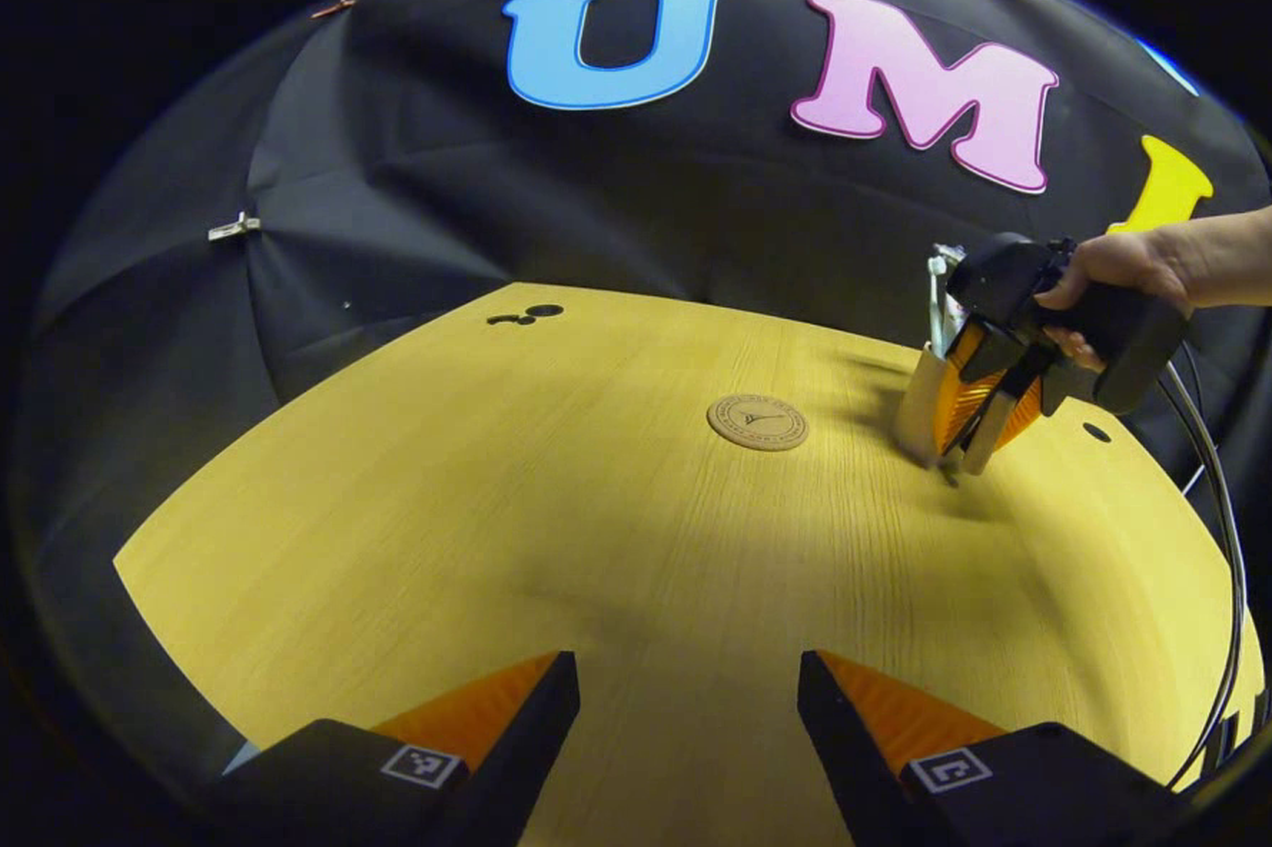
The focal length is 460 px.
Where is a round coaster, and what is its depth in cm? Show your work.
Location: (756, 422)
Edges: (710, 422), (806, 422)
Size in pixels = 806 - 710 = 96 px
Actual size ≈ 8.8 cm
Depth = focal length · actual size / size in pixels = 460 · 8.8 / 96 = 42.2 cm
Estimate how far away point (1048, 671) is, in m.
0.189
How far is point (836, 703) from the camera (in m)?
0.107
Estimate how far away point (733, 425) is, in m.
0.389
